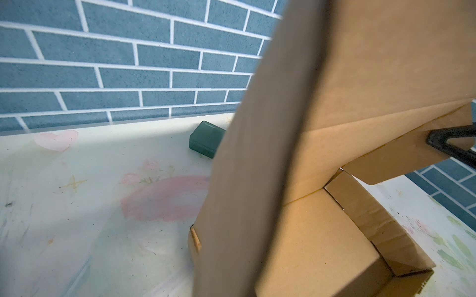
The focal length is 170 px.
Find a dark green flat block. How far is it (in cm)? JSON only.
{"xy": [206, 139], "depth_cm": 33.7}
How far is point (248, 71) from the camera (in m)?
0.453
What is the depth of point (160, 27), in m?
0.292
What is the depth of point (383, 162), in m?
0.234
